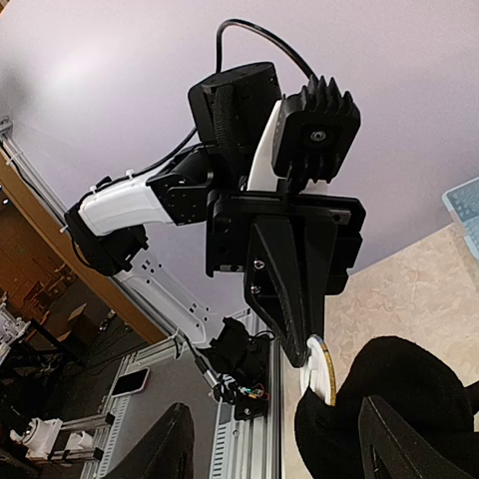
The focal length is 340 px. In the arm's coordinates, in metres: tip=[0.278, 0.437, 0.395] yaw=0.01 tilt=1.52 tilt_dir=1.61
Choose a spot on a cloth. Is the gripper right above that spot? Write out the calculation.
Cloth: at (391, 368)
Spot straight below the gripper: below the image
Offset right in the image: about 0.035 m
Offset up in the image: about 0.044 m
Image right, in the arm's axes = (cos(yaw), sin(yaw)) = (cos(0.01), sin(0.01)) = (1.000, 0.010)
Image up, in the arm's axes = (-sin(yaw), cos(yaw)) = (-0.010, 1.000)
Move = offset right * image right + offset up * image up = 0.035 * (1.000, 0.010) + 0.044 * (-0.010, 1.000) = (0.035, 0.044) m
Goal = tip + move = (0.278, 0.437) + (0.035, 0.044) = (0.313, 0.481) m
Length of the move = sqrt(0.035^2 + 0.044^2) = 0.056 m
Lined up (within 0.02 m)? 0.056 >= 0.02, so no
